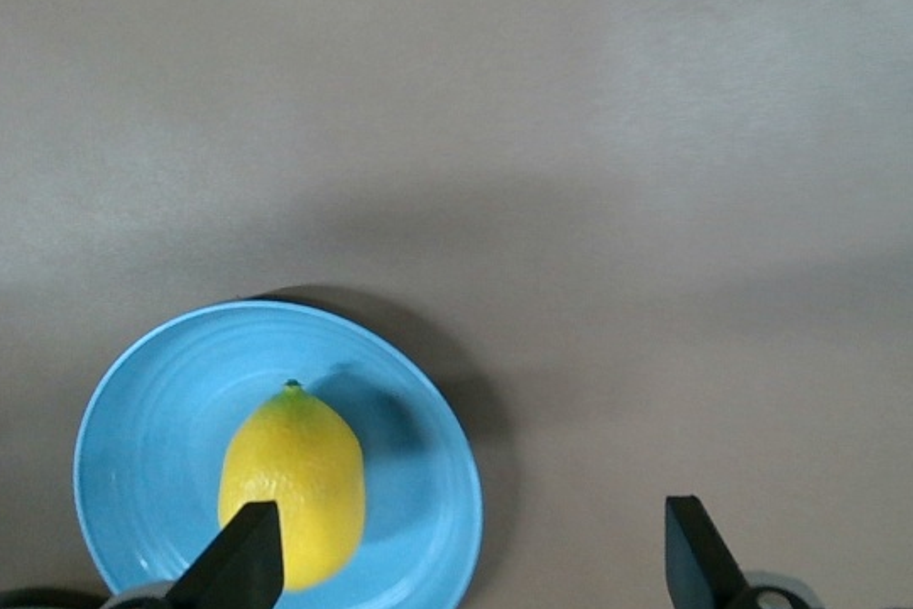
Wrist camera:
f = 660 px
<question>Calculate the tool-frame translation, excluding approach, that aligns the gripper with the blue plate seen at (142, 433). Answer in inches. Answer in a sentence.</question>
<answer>In the tool frame, pointing the fingers straight at the blue plate seen at (142, 433) calls for a shift of 6.7 inches to the left and 1.5 inches down.</answer>
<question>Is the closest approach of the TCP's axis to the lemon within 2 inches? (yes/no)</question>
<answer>No</answer>
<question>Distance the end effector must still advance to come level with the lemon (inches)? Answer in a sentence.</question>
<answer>Along the tool axis, the lemon sits beyond the tool tip by 3.9 inches.</answer>
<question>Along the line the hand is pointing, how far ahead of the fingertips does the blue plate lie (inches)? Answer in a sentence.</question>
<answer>Only counting the approach direction, the blue plate is forward of the fingertip plane by 5.9 inches.</answer>
